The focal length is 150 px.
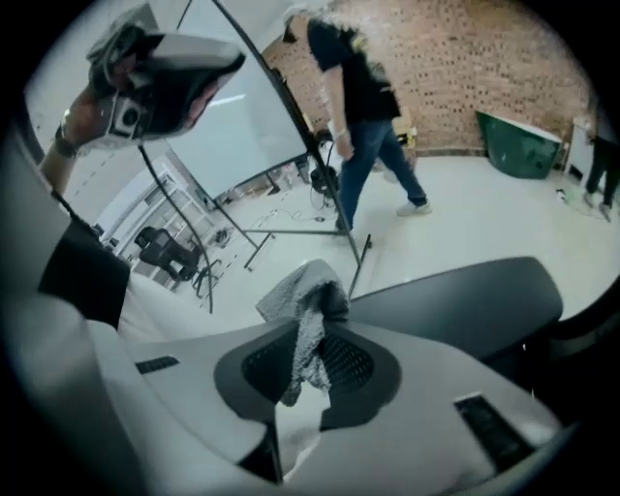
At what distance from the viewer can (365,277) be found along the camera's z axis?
3.295 feet

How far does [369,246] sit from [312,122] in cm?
223.0

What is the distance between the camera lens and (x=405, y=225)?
1.124 meters

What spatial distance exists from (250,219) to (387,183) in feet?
7.948

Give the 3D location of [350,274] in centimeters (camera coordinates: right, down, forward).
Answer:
(29.8, 20.8, 105.3)

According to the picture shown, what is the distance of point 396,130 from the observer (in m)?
1.358

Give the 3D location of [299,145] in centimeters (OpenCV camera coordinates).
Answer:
(-4.4, -43.5, 55.6)

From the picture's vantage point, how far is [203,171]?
2.957ft

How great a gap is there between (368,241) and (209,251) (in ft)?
9.610

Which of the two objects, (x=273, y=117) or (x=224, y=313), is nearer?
(x=273, y=117)

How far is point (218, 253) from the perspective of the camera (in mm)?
2366

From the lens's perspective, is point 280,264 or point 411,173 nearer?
point 411,173

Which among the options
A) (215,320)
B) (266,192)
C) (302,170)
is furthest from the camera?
(266,192)

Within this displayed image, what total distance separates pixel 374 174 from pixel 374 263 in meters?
1.454

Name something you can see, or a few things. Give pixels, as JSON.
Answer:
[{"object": "cloth", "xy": [302, 295]}, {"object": "long dark armrest", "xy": [455, 292]}]

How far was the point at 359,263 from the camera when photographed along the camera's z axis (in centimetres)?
96.4

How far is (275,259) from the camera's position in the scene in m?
1.556

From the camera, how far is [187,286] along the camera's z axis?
7.071ft
